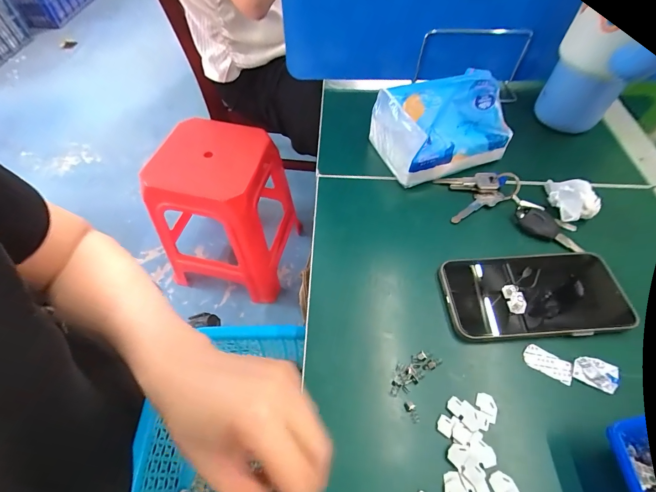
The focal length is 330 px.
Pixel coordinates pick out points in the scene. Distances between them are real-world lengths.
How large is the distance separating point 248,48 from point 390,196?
2.087 ft

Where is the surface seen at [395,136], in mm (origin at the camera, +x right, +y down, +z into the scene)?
(75, -123, 375)

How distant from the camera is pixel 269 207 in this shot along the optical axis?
1322 millimetres

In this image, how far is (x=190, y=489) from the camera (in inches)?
13.02

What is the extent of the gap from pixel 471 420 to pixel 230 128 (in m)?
0.882

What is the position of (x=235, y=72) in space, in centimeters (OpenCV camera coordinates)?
(-23.5, -44.3, 85.2)

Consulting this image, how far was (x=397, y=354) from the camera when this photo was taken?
28.2 centimetres

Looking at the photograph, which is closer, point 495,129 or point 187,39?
point 495,129

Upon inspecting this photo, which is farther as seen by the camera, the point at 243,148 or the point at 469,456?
the point at 243,148

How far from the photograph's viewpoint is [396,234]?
355mm

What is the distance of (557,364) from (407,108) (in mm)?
276

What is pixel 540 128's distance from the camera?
1.605 ft

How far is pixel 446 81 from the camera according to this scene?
0.354m

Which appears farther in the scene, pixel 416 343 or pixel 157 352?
pixel 416 343

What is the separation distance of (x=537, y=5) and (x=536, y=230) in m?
0.294

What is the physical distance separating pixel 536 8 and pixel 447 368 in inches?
17.96

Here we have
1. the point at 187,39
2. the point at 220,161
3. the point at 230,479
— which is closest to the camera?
the point at 230,479

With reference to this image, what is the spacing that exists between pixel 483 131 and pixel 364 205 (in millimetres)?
156

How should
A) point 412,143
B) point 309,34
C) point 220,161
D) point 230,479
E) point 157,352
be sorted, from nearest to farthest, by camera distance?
1. point 230,479
2. point 157,352
3. point 412,143
4. point 309,34
5. point 220,161

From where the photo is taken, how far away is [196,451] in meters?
0.188

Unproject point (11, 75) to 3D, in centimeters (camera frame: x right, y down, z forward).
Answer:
(-184.1, -99.0, 194.8)

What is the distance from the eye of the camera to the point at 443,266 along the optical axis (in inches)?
12.72

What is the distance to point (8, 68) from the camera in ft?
6.337
